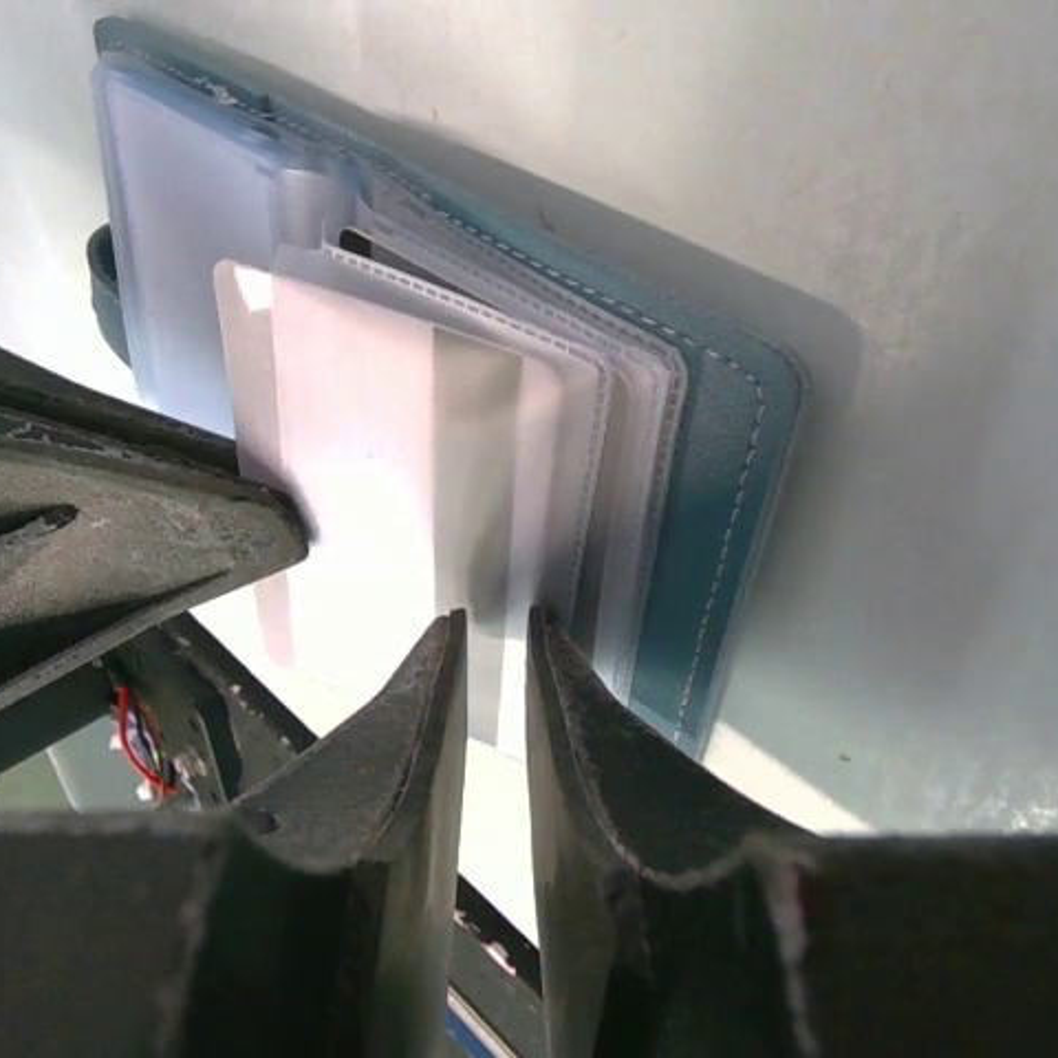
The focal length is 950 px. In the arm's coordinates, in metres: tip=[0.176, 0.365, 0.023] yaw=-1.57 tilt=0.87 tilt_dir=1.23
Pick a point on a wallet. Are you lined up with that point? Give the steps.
Wallet: at (281, 225)
Spot straight below the gripper: (496, 637)
Offset right in the picture ≈ -0.045 m
Offset up in the picture ≈ 0.054 m
Picture right, in the arm's axes = (cos(yaw), sin(yaw)) = (cos(-1.57), sin(-1.57)) = (0.001, -1.000)
Picture up, in the arm's axes = (-sin(yaw), cos(yaw)) = (1.000, 0.001)
Move = offset right · picture right + offset up · picture up = -0.045 · (0.001, -1.000) + 0.054 · (1.000, 0.001) = (0.054, 0.045) m
New position = tip + move = (0.176, 0.365) + (0.054, 0.045) = (0.230, 0.410) m
Length of the move = √(0.054² + 0.045²) = 0.070 m
Lined up (within 0.02 m)? 0.070 ≥ 0.02, so no
